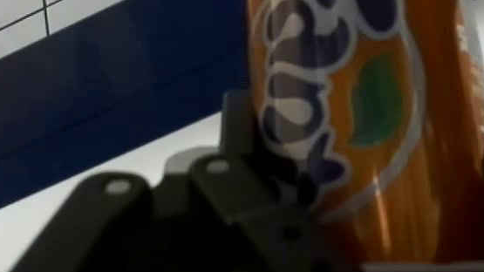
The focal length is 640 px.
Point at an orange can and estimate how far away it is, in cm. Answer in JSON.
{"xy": [370, 89], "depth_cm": 13.2}
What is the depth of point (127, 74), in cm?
26.1
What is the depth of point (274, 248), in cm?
9.2
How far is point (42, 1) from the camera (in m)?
0.812
